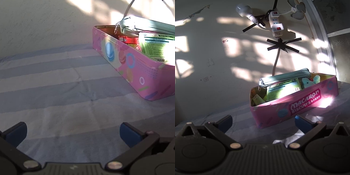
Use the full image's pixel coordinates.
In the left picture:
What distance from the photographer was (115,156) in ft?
0.499

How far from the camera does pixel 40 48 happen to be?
462mm

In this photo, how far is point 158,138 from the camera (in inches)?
3.28

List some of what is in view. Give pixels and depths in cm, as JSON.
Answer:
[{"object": "green printed packet", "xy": [163, 47], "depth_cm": 28.1}, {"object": "pale green zip pouch", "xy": [152, 28], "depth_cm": 30.7}, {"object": "pink macaron biscuit tin", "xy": [133, 66], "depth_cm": 24.5}]

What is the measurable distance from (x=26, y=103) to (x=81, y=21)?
345 millimetres

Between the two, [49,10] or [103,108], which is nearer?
[103,108]

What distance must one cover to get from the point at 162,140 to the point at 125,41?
0.397m

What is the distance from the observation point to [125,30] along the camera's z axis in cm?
32.8

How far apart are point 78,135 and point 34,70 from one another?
21.6cm

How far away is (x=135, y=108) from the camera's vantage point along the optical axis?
21.6 centimetres

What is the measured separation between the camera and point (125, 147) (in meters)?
0.161

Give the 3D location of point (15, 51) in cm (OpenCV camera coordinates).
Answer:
(-24.6, -12.8, 43.8)

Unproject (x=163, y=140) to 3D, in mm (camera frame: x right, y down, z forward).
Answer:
(53, 36, 83)

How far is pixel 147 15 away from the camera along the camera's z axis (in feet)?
1.603

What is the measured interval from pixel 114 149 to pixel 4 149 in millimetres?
130

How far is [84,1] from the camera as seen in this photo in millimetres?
409

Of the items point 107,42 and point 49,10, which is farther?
point 49,10

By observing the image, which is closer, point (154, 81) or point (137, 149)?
point (137, 149)
